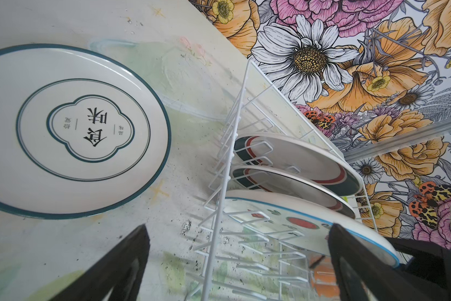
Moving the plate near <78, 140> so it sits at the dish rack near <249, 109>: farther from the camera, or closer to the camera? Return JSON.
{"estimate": "farther"}
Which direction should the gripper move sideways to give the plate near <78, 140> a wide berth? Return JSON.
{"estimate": "right"}
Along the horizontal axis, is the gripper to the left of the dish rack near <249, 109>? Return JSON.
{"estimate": true}
